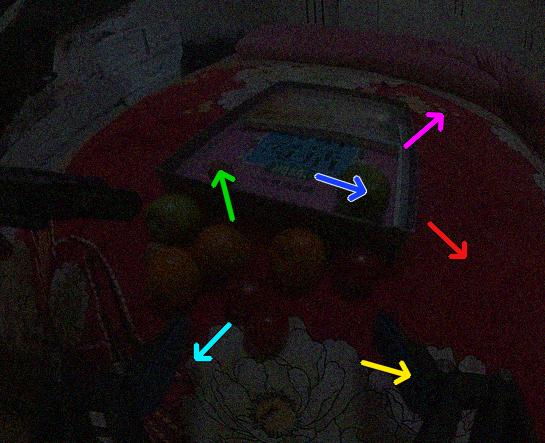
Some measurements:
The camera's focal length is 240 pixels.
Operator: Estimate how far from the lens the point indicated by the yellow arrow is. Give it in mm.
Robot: 64 millimetres
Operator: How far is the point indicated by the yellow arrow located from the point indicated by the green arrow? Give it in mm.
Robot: 205 millimetres
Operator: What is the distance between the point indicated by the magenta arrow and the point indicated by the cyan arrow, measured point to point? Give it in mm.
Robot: 482 millimetres
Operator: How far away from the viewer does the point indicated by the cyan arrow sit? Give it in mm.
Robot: 131 millimetres
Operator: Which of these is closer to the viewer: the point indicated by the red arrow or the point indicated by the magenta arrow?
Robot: the point indicated by the red arrow
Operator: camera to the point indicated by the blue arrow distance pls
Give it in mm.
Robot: 164 millimetres
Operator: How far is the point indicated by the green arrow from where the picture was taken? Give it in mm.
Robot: 216 millimetres
